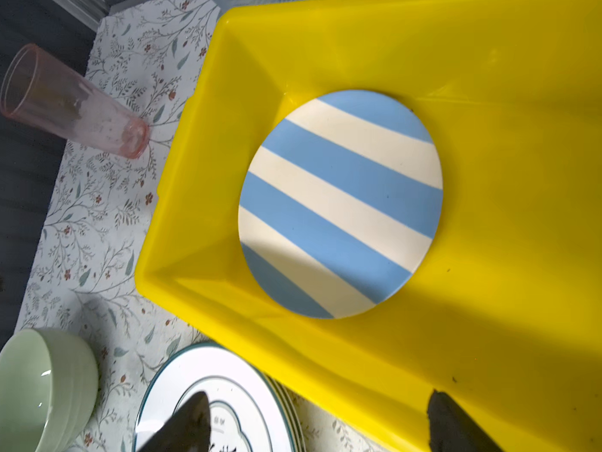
Along the image's vertical axis, the pink tumbler is displaced from the blue-white striped plate near (340,203) in this direction: up.
Horizontal move in the image needed to bring the pink tumbler to the blue-white striped plate near (340,203): right.
